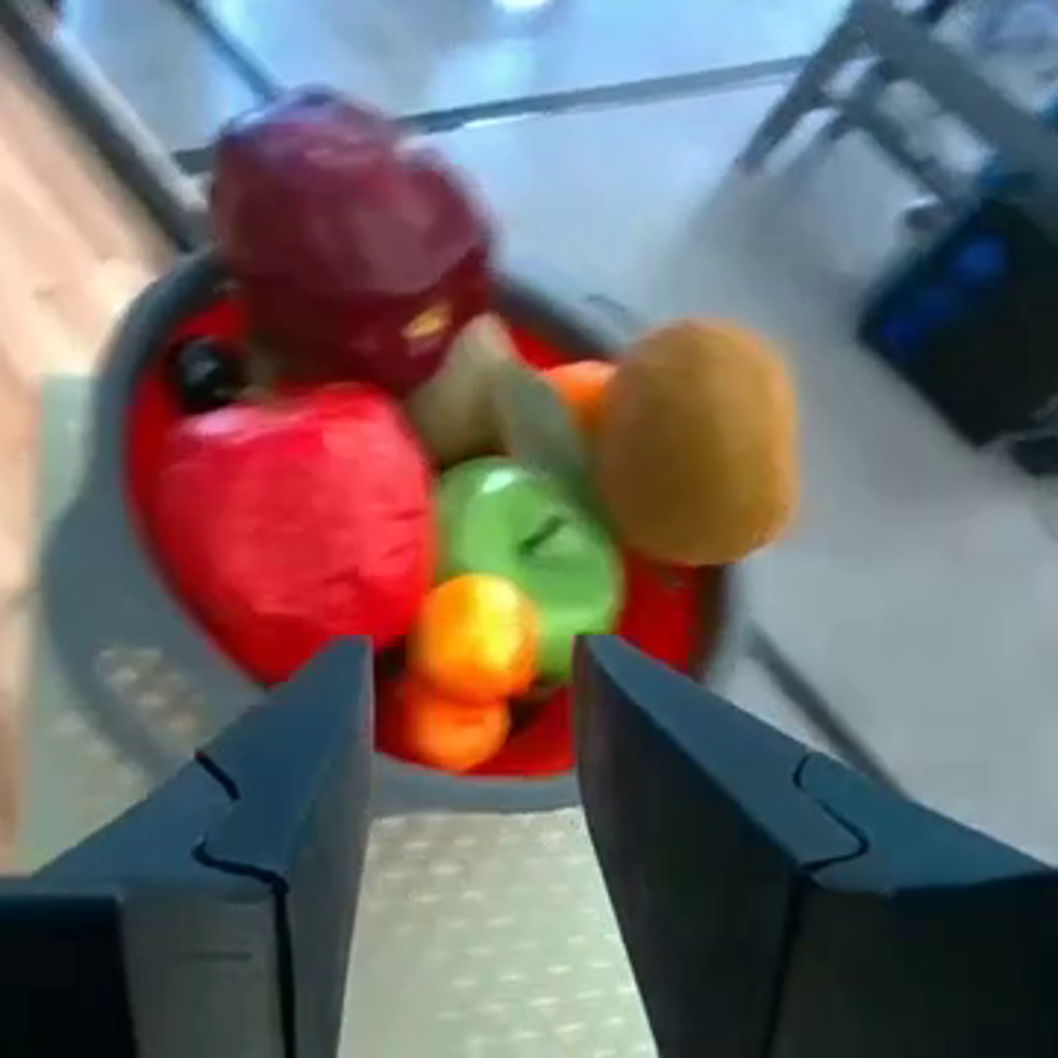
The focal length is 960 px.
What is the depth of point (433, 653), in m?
0.247
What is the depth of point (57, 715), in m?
0.278
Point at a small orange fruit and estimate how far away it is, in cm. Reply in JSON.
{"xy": [474, 633], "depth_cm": 24.5}
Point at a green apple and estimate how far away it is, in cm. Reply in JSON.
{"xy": [518, 533], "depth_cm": 28.5}
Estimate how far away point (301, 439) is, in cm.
22.6
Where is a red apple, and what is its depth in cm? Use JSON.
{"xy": [292, 515], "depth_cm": 22.2}
